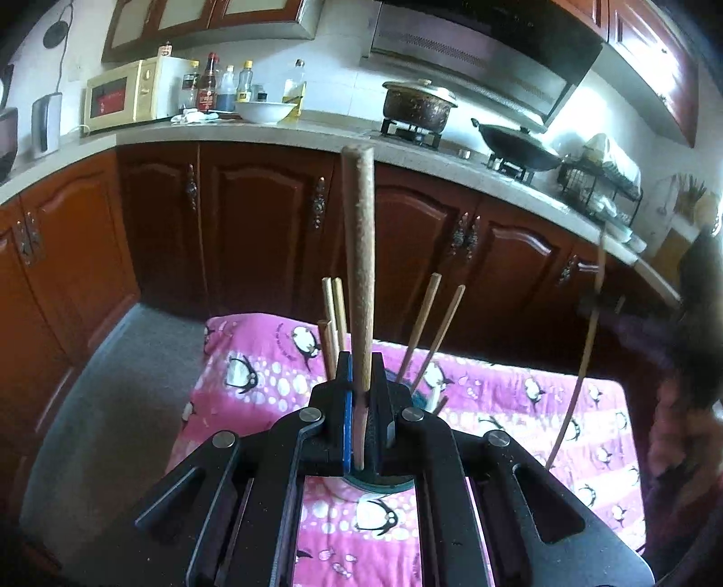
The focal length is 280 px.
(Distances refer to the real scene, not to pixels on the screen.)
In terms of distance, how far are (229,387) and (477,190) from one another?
27.65 inches

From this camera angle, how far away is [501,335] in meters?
0.944

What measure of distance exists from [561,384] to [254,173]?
0.859m

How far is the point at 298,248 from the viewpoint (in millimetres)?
792

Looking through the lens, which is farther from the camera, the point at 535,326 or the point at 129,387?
the point at 535,326

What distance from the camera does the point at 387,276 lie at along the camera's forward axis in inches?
32.75

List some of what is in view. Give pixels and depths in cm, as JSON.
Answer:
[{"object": "dark round holder", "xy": [384, 483], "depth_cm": 19.0}, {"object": "pink penguin-print cloth", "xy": [519, 406], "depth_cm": 37.7}, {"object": "pot", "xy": [417, 104], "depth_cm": 66.2}, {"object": "wok", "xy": [519, 144], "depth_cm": 70.4}, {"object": "white bowl", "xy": [265, 110], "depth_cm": 59.9}, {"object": "counter", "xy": [280, 131], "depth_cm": 58.0}]

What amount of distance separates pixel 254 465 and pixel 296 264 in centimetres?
79.3

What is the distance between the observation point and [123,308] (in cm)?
85.4

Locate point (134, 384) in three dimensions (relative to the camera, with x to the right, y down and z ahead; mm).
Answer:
(-806, 320, 731)

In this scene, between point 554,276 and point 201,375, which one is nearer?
point 201,375

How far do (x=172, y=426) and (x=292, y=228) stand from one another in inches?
29.09

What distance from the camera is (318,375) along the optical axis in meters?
0.365

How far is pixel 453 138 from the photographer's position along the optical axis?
1024mm

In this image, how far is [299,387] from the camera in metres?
0.350

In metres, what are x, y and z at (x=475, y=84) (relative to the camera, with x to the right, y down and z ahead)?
(0.487, -0.877, 0.831)

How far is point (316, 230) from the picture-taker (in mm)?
756
